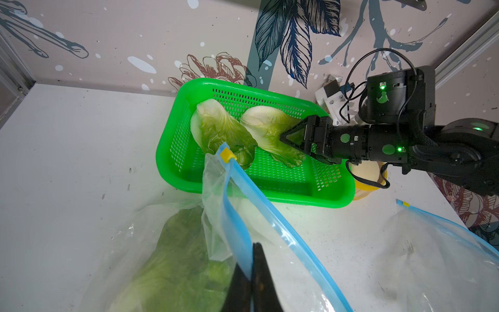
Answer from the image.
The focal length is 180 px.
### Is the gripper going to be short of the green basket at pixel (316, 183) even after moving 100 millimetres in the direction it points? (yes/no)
Yes.

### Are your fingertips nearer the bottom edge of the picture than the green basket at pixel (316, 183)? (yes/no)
Yes.

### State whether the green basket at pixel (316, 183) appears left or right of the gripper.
right

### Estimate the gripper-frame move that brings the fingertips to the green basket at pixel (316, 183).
Right by 165 millimetres, then down by 168 millimetres, then forward by 286 millimetres.

